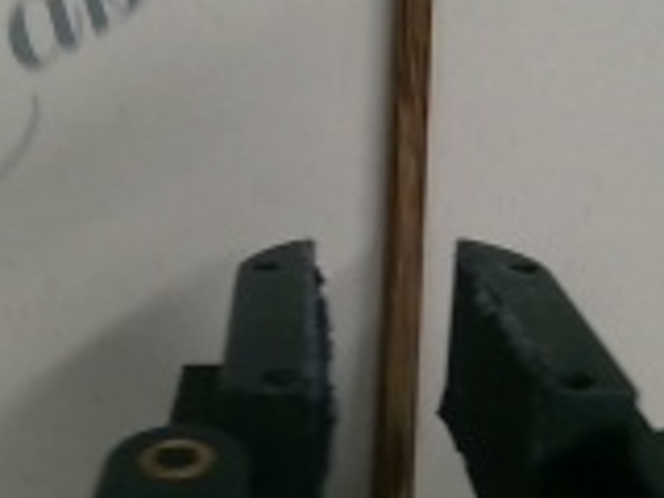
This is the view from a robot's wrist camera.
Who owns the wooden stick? Can't tell from the photo.
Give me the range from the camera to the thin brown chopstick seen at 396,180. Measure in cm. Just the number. 14.2
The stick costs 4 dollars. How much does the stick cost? The stick costs 4 dollars.
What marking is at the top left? Part of some dark, curly lettering is visible on the pale surface.
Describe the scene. A thin brown strip that looks like wood runs from top to bottom over a pale surface. Two dark gripper jaws sit on either side of its lower part, and some partial lettering shows in the top left corner.
